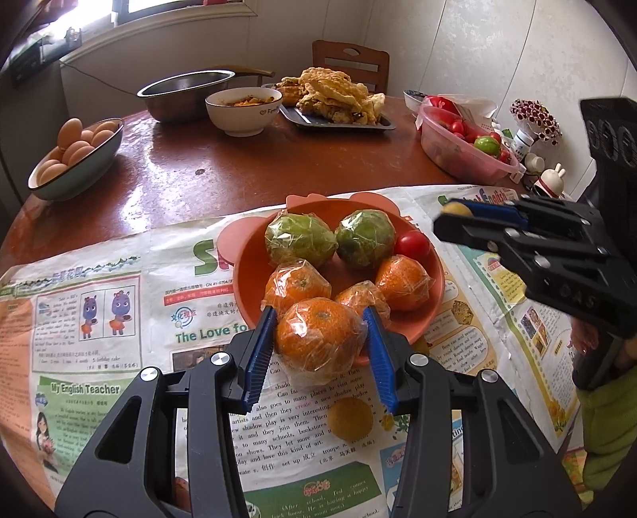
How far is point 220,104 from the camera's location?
31.5cm

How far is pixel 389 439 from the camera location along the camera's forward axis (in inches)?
4.72

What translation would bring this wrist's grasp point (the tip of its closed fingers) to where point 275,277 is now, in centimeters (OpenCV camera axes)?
(-2.5, -2.2, 1.5)

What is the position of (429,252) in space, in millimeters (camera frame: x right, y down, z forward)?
(90, -3, 185)

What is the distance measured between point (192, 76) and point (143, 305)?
0.488 m

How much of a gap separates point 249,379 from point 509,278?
11.48 inches

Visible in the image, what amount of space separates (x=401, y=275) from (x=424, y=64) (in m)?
1.140

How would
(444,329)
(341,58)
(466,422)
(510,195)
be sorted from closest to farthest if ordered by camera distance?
(466,422), (444,329), (510,195), (341,58)

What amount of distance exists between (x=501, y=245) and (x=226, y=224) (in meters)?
0.200

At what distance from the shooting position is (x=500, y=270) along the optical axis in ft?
0.752

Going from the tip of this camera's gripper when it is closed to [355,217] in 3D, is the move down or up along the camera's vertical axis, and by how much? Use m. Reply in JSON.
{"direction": "up", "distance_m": 0.062}

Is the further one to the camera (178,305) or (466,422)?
(178,305)

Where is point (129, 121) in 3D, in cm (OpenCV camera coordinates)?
(-40.9, -28.8, 35.3)

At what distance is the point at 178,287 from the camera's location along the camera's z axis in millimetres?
160

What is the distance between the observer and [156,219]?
20.1 centimetres

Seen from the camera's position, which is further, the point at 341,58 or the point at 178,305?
the point at 341,58

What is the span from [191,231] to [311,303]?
0.140 metres

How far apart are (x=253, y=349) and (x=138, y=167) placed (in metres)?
0.315

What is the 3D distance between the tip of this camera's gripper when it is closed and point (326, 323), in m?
0.033

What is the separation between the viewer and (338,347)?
0.310ft

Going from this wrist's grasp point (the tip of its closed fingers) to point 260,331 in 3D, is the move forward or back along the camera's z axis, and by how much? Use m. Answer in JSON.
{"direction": "back", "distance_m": 0.035}

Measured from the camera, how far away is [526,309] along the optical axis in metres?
0.201

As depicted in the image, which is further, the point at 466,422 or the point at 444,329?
the point at 444,329

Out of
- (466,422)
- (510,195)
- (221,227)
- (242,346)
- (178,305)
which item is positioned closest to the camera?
(466,422)

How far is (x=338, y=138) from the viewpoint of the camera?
0.352 metres

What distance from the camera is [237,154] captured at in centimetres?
28.7

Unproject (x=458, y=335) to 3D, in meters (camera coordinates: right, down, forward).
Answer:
(0.116, 0.067, 0.173)
